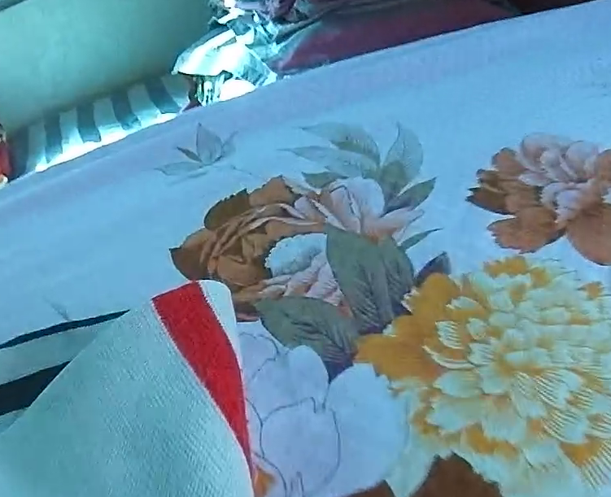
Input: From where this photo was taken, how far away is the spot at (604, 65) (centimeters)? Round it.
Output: 42 centimeters.
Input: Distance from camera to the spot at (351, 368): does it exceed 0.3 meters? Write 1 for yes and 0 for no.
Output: 0
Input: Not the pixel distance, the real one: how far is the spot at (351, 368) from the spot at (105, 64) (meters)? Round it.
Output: 1.71 meters.
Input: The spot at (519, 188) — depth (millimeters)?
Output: 310 millimeters.
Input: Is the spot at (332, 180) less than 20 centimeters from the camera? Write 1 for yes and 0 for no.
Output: 0
